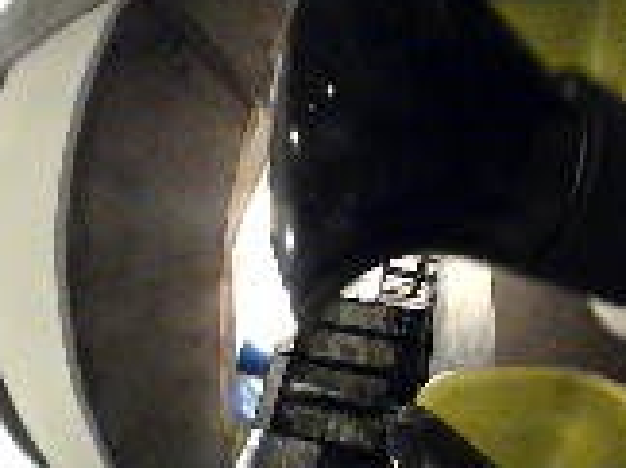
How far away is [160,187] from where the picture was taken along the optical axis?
5.483ft

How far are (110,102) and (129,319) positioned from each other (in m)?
1.161

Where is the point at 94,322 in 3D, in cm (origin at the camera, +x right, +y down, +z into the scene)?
(-115.3, 39.3, 130.0)

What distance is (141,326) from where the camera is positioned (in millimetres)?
1614

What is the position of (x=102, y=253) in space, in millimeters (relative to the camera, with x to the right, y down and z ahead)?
(-1068, 43, 1339)

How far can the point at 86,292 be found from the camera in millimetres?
1255

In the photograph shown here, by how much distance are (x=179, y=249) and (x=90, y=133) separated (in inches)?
36.77

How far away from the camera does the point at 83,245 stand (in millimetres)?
1226

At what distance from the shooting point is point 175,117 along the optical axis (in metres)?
1.681

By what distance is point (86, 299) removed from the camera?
49.36 inches

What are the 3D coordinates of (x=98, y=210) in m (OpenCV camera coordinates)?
(-1.041, -0.166, 1.295)

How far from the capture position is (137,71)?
1349 millimetres

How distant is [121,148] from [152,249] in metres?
0.607

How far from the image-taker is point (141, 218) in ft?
5.130

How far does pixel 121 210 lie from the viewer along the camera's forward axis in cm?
143.2
